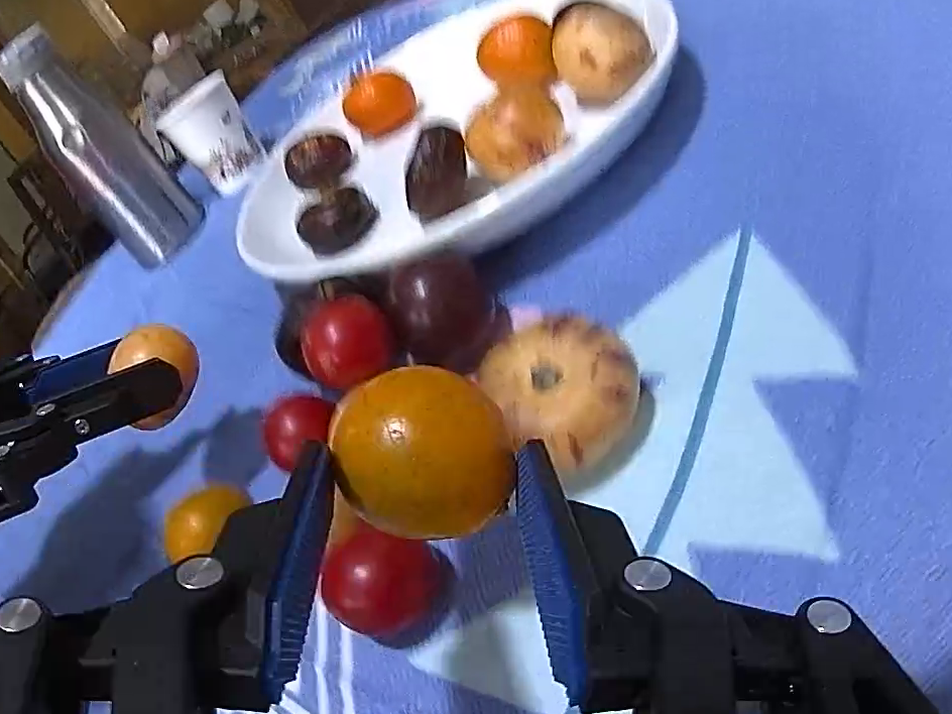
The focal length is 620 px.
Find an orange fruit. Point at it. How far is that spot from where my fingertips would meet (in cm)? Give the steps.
Where the fingertips would meet: at (432, 471), depth ≈ 12.9 cm
Orange fruit: at (424, 453), depth ≈ 11.5 cm
Forward = object depth − fingertip depth = 11.5 − 12.9 = -1.4 cm
Right of the fingertips ≈ -0.2 cm
Down from the fingertips ≈ -0.8 cm
Straight-line distance = √(forward² + right² + down²) = √((-1.4)² + (-0.2)² + (-0.8)²) = 1.6 cm
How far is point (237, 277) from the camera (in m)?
0.37
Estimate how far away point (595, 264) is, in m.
0.22
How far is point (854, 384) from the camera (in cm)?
13.8
